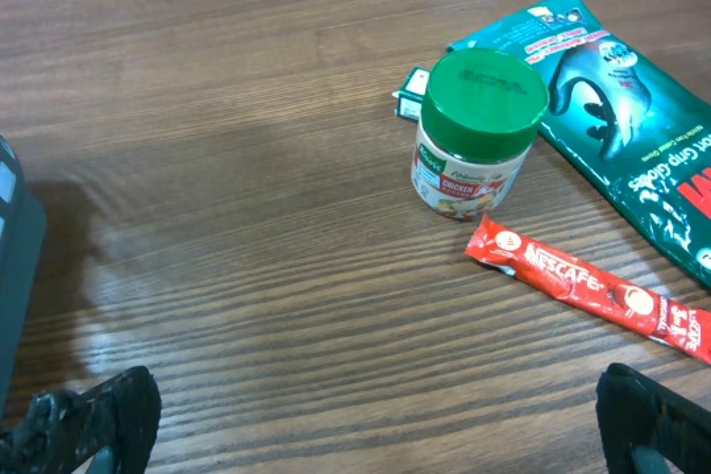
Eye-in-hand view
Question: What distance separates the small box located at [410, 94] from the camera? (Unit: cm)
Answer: 30.7 centimeters.

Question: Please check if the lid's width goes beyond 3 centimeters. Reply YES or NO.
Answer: YES.

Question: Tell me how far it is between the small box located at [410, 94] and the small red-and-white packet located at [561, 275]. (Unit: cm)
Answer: 16.2 centimeters.

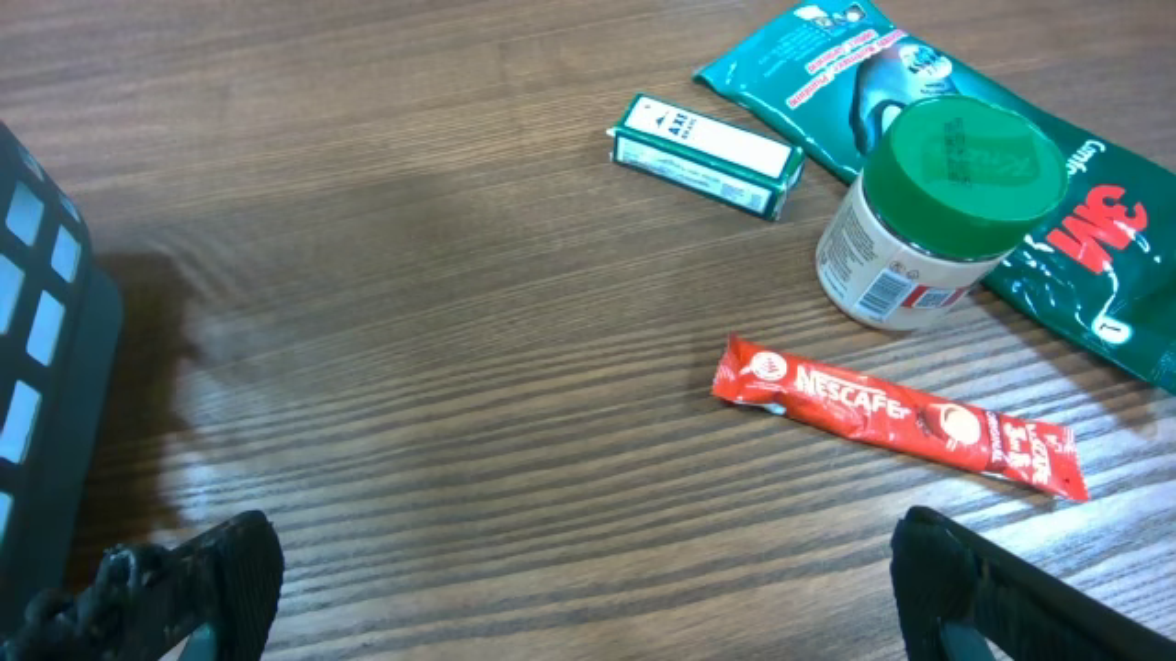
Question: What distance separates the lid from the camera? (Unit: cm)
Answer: 21.5 centimeters.

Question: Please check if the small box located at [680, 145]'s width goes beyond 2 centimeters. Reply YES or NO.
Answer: YES.

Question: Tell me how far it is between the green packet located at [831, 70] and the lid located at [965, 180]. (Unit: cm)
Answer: 16.4 centimeters.

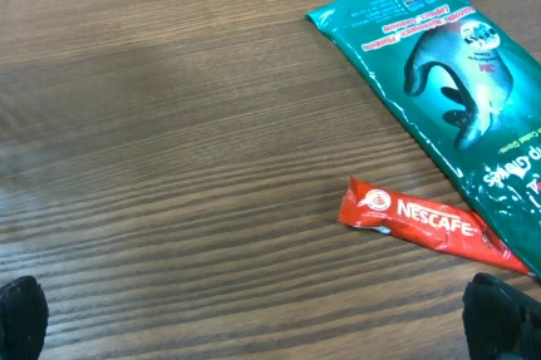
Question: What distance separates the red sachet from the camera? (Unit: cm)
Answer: 24.4 centimeters.

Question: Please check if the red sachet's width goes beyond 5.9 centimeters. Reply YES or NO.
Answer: NO.

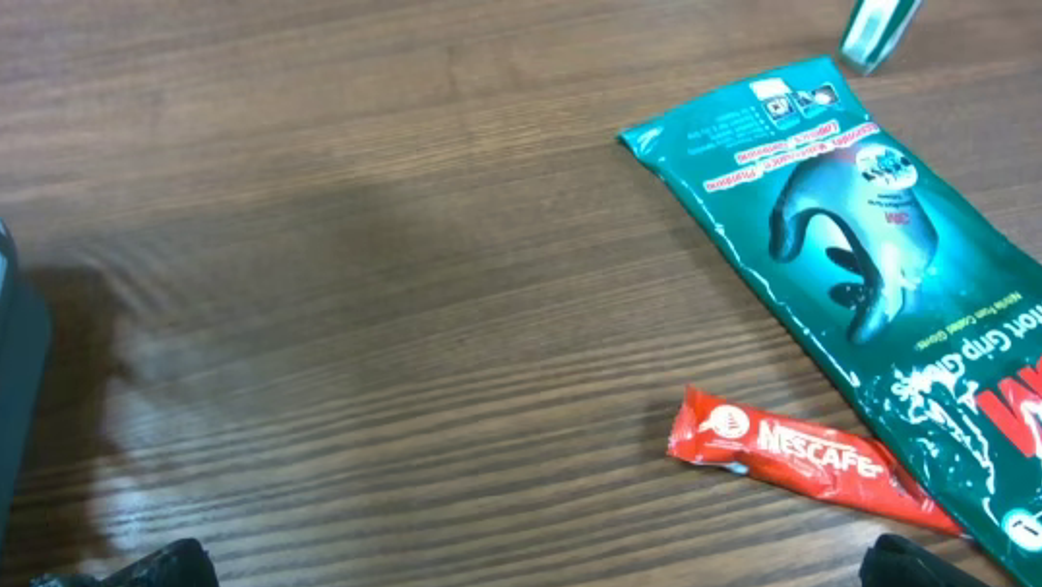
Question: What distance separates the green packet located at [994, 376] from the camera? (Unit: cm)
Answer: 26.1 centimeters.

